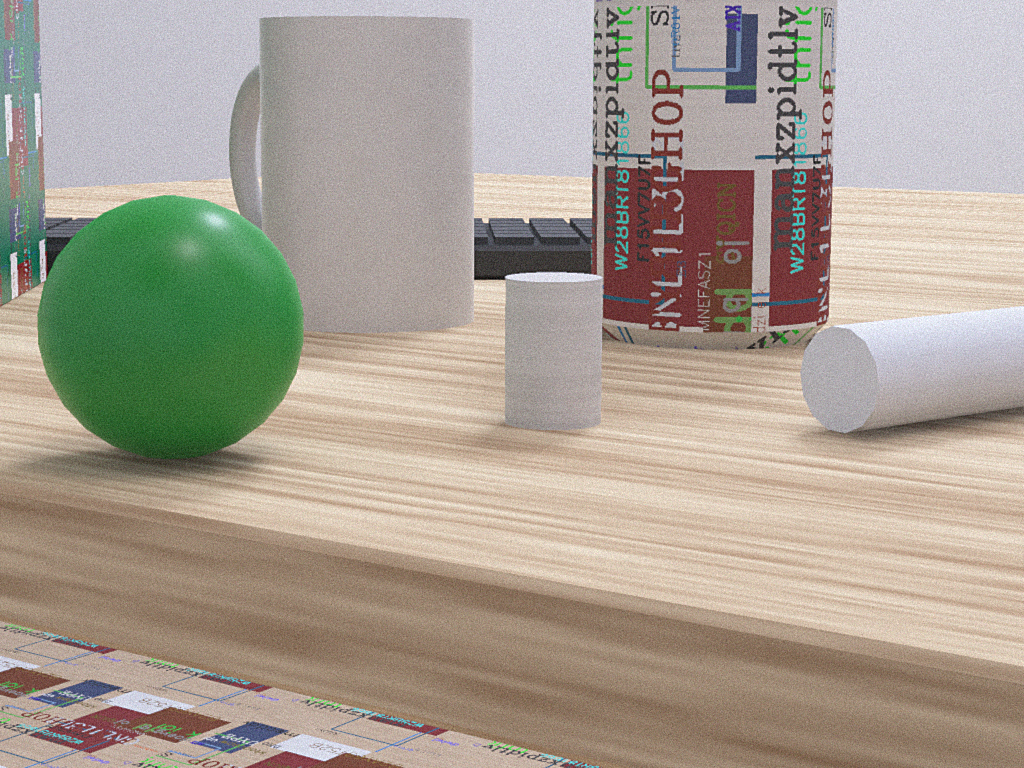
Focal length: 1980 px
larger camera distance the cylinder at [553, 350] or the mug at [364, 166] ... mug
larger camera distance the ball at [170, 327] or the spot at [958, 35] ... spot at [958, 35]
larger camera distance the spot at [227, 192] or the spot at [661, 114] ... spot at [227, 192]
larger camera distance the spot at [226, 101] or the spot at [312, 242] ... spot at [226, 101]
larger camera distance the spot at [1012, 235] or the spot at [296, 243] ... spot at [1012, 235]
